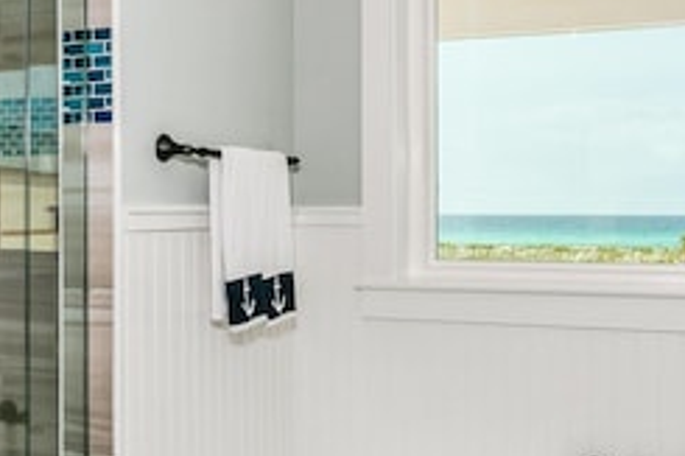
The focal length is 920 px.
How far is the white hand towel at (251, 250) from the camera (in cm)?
202.3
